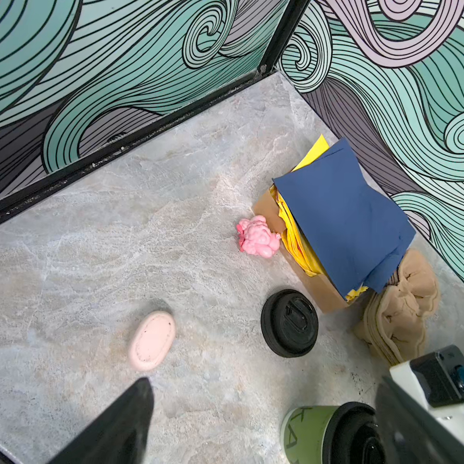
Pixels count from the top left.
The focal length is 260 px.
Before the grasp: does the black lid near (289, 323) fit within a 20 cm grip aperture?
Yes
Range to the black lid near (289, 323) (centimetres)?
35.9 cm
